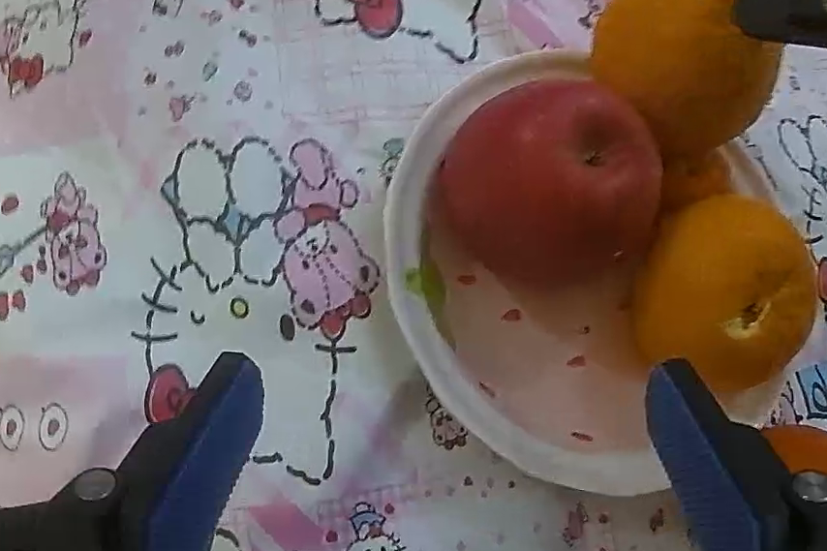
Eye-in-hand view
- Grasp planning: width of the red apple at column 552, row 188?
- Something like 8.6cm.
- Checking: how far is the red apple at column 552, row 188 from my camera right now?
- Maybe 19.9cm.
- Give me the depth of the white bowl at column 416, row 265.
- I'd estimate 22.5cm.
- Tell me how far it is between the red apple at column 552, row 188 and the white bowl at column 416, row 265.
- Close to 6.1cm.
